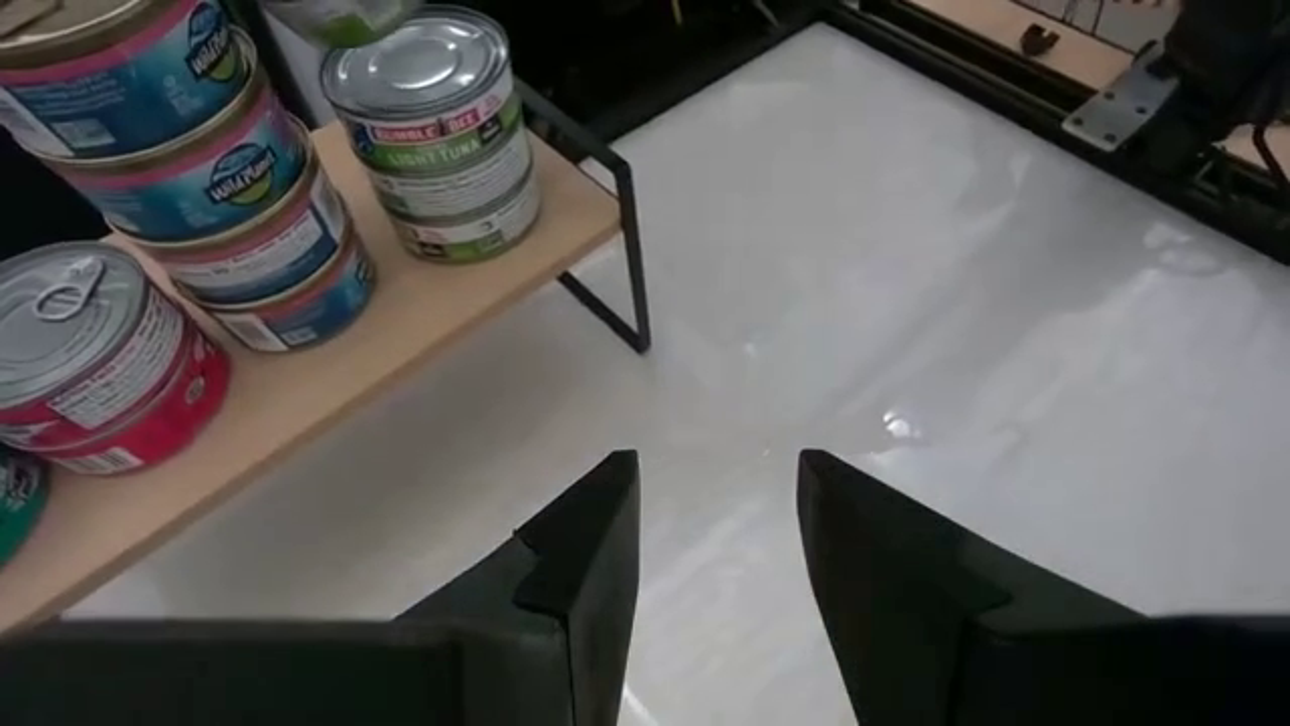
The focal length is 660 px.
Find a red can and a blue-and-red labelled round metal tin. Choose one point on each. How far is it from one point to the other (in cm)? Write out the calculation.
Red can: at (113, 370), depth ≈ 25.6 cm
Blue-and-red labelled round metal tin: at (234, 269), depth ≈ 27.1 cm
Offset across the image ≈ 5.7 cm
Depth offset = 27.1 - 25.6 = 1.5 cm
Distance = √(offset across the image² + depth offset²) = √(5.7² + 1.5²) = 5.9 cm
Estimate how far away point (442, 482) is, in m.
0.45
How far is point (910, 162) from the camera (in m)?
0.59
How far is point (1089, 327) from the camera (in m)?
0.49
